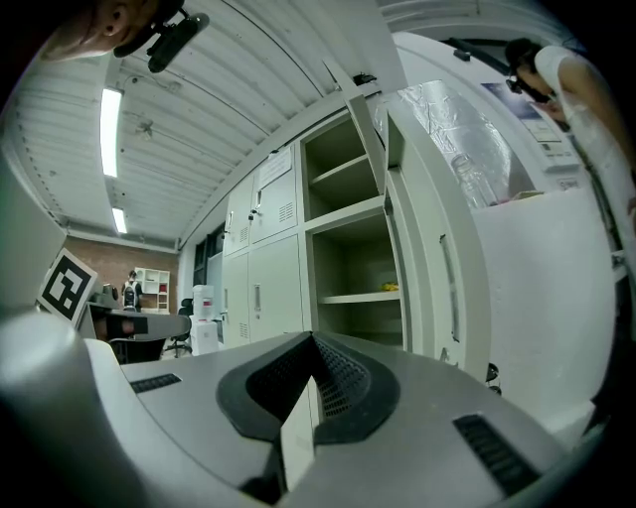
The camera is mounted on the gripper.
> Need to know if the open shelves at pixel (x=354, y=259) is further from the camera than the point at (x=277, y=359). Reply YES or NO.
YES
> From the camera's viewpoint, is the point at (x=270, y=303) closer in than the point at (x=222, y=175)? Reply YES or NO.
YES
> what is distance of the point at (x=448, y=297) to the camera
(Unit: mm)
112 mm
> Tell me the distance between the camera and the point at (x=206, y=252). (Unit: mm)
3056 mm
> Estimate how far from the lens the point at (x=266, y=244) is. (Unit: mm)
577 mm
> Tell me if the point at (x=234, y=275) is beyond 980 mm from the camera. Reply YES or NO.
NO
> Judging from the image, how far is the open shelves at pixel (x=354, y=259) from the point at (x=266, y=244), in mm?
451 mm
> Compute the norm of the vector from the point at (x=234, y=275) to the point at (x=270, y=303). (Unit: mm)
314 mm
